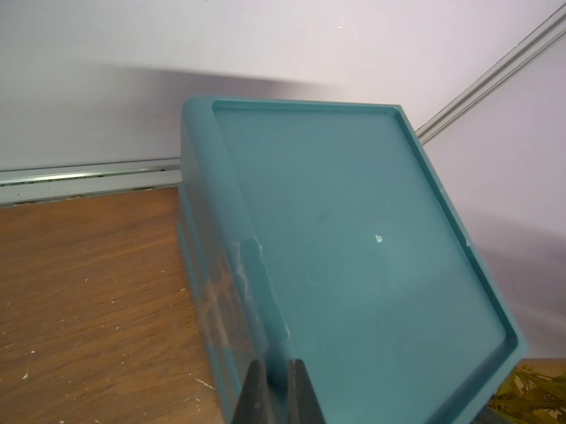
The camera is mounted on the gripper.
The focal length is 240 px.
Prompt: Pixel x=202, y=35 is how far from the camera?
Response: 0.231 m

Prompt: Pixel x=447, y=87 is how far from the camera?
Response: 0.478 m

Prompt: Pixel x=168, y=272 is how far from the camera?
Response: 0.303 m

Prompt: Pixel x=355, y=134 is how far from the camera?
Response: 0.169 m

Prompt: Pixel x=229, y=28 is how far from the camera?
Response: 0.235 m

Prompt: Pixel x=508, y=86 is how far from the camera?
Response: 0.460 m

